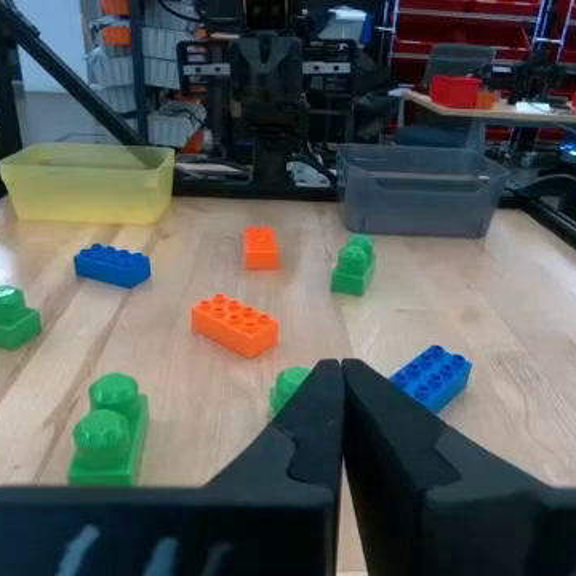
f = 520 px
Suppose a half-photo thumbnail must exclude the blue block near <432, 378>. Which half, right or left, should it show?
Left.

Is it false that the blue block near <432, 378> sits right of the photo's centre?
No.

